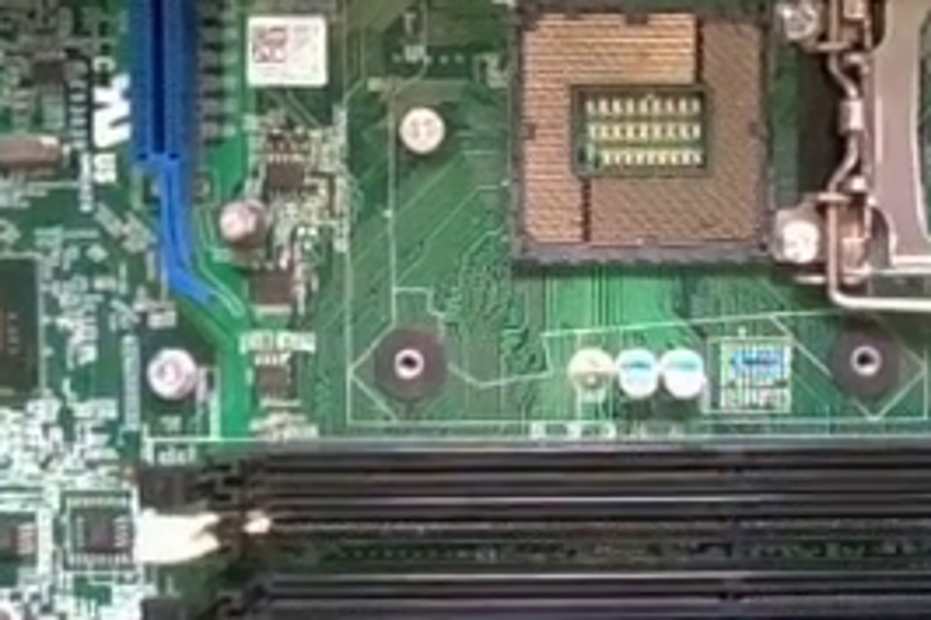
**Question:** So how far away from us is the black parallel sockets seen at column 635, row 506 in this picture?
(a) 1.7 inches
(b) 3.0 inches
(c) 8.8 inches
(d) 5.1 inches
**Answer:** (c) 8.8 inches

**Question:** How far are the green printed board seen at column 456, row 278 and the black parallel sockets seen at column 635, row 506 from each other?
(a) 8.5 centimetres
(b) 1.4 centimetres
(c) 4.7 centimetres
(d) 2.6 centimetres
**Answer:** (c) 4.7 centimetres

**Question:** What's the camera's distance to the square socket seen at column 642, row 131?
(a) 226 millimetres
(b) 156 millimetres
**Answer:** (a) 226 millimetres

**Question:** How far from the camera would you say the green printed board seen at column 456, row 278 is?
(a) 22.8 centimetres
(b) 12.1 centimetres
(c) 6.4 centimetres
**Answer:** (a) 22.8 centimetres

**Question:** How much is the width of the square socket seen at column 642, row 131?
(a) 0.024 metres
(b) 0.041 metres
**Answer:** (b) 0.041 metres

